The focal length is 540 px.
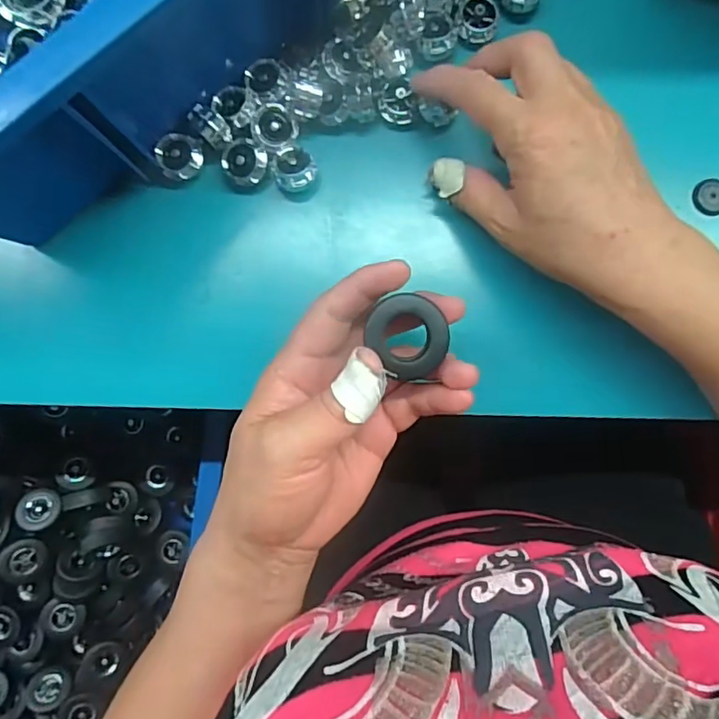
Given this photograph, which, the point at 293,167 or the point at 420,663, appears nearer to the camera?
the point at 420,663

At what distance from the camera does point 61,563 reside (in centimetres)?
49.0

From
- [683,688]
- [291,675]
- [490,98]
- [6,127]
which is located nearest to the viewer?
[683,688]

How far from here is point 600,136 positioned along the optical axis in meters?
0.24

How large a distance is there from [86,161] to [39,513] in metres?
0.36

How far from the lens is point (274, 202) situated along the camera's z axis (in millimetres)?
317

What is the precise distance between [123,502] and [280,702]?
35.5cm

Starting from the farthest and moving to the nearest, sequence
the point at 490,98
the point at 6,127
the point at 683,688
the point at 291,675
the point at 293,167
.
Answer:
the point at 293,167
the point at 490,98
the point at 291,675
the point at 6,127
the point at 683,688

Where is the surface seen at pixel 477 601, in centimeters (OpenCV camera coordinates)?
(5.3, 10.8, 24.4)

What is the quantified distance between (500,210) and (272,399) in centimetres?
14.5

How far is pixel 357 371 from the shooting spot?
226 mm

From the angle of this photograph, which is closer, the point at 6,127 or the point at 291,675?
the point at 6,127

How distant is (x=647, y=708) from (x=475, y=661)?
0.06 m

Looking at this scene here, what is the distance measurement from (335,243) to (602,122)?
0.482 ft

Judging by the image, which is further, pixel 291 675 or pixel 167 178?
pixel 167 178

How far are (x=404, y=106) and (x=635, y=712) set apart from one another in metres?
0.29

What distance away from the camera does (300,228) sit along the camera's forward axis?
309 millimetres

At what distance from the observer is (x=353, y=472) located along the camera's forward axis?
26.3 cm

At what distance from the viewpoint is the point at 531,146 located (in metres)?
0.24

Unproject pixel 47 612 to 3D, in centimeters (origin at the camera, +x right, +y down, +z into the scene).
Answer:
(-27.2, 22.1, 49.6)

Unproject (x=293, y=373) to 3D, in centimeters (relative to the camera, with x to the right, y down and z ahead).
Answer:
(-2.9, 0.6, 24.5)

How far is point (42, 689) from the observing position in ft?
1.68

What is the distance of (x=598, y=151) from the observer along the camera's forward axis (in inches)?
9.25
